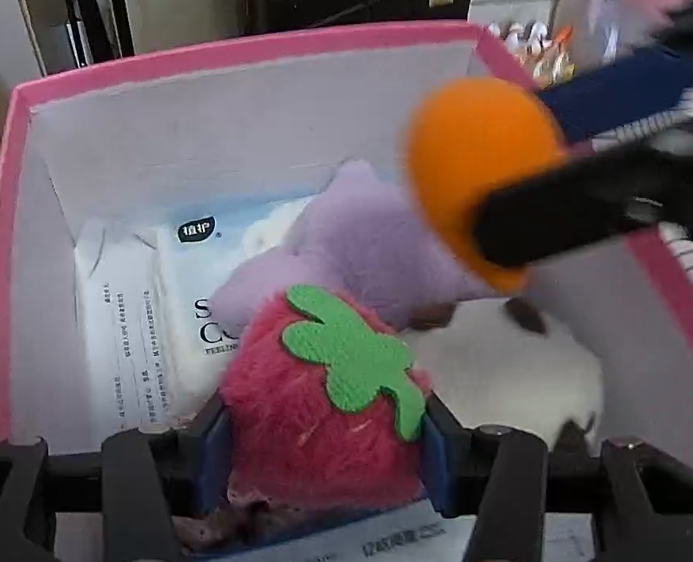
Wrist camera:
point (x=614, y=189) z-depth: 10 cm
point (x=632, y=11) or point (x=250, y=101) in front: point (x=250, y=101)
camera range to point (x=319, y=301): 16 cm
